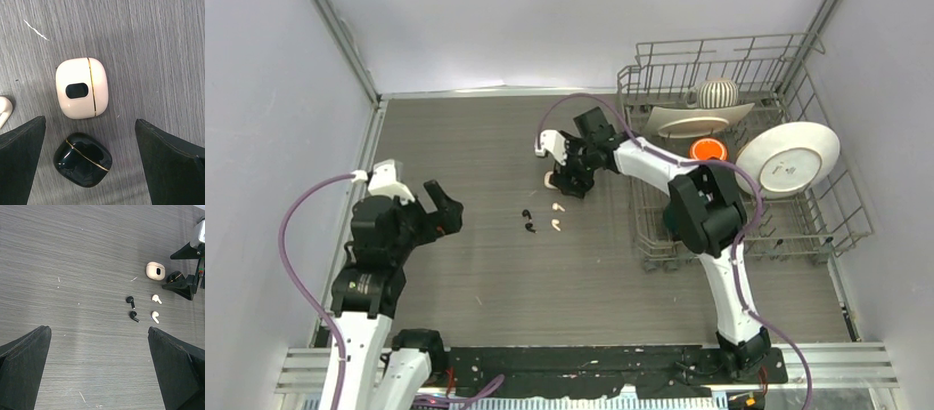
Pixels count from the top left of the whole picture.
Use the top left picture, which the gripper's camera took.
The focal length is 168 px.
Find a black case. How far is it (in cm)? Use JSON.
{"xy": [83, 159], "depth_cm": 15.1}
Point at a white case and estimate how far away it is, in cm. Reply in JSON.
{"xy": [81, 87], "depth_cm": 13.9}
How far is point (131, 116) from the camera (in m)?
0.178
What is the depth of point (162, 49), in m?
0.173
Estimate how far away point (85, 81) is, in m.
0.139
